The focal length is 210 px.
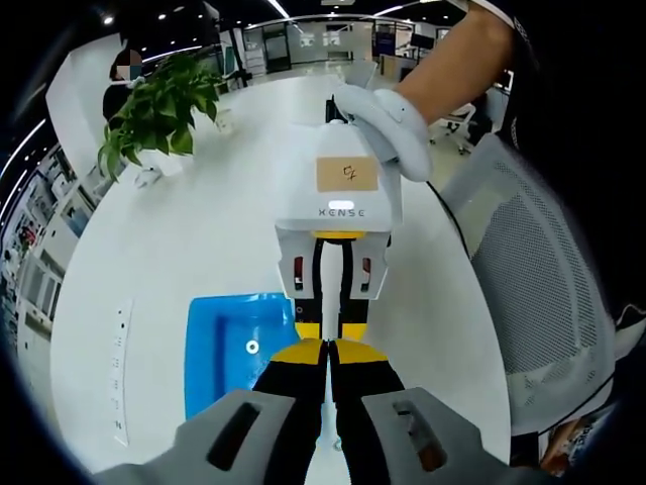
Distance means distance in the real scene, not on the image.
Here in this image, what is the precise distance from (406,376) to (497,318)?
184mm

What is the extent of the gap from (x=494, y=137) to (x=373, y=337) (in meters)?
0.34

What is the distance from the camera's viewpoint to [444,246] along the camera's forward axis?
29.2 cm

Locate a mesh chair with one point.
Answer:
(545,284)

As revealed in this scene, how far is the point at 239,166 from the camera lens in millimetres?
457

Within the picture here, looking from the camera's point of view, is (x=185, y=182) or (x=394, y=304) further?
(x=185, y=182)

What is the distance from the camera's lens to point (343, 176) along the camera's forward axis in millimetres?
83

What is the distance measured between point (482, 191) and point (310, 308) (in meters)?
0.34

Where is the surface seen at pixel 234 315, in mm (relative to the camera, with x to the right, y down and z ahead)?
(-116, 90, 238)

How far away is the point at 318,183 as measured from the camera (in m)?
0.08

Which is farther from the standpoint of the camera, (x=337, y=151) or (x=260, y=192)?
(x=260, y=192)

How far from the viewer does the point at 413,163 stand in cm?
8.5

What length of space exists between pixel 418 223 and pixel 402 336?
7.15 inches

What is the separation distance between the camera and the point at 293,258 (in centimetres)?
16.2

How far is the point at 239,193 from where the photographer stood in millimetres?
393

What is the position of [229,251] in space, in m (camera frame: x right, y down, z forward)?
(-0.154, 0.012, 0.310)

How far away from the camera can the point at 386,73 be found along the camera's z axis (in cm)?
373.3
